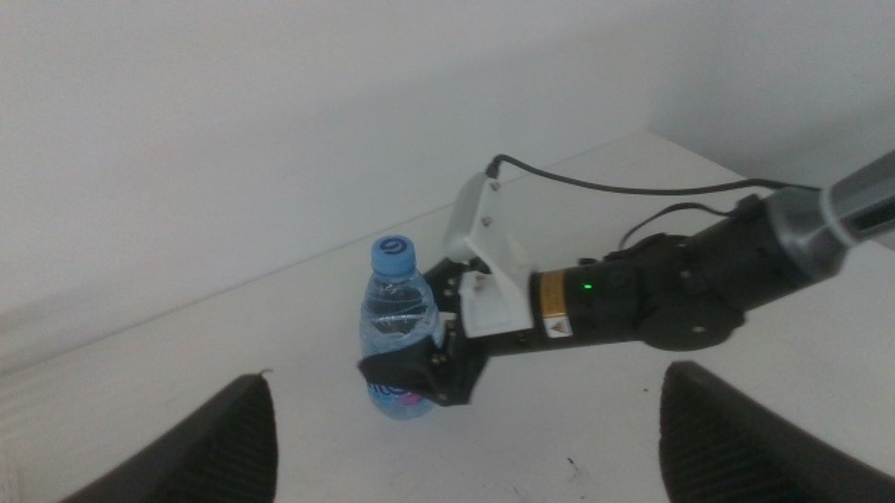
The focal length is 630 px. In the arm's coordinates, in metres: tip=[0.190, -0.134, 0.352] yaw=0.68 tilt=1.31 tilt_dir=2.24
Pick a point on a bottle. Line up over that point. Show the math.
Bottle: at (399, 309)
Where the gripper would land: below the image
Error right in the image: about -0.038 m
Error up in the image: about 0.260 m
Image right, in the arm's axes = (cos(yaw), sin(yaw)) = (cos(0.68), sin(0.68)) = (0.778, 0.629)
Image up, in the arm's axes = (-sin(yaw), cos(yaw)) = (-0.629, 0.778)
Move = error right * image right + error up * image up = -0.038 * (0.778, 0.629) + 0.260 * (-0.629, 0.778) = (-0.193, 0.178) m
Target = tip + move = (0.190, -0.134) + (-0.193, 0.178) = (-0.003, 0.044) m
Length of the move = sqrt((-0.193)^2 + 0.178^2) = 0.263 m
Already lined up (within 0.02 m)? 0.263 >= 0.02, so no
